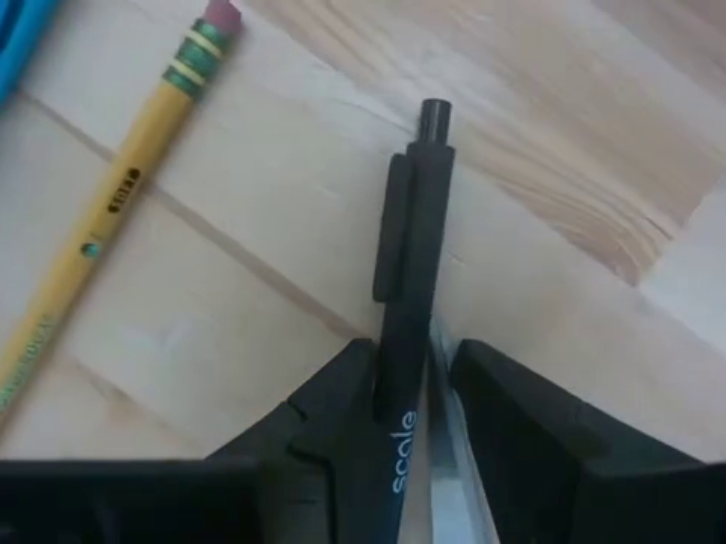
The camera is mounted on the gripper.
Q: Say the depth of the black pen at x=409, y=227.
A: Roughly 9.3cm.
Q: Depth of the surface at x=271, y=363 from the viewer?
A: Roughly 10.2cm.
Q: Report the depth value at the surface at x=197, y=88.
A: Roughly 9.7cm.
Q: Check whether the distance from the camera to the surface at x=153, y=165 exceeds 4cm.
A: Yes.
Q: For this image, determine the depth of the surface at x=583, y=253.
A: Roughly 10.0cm.
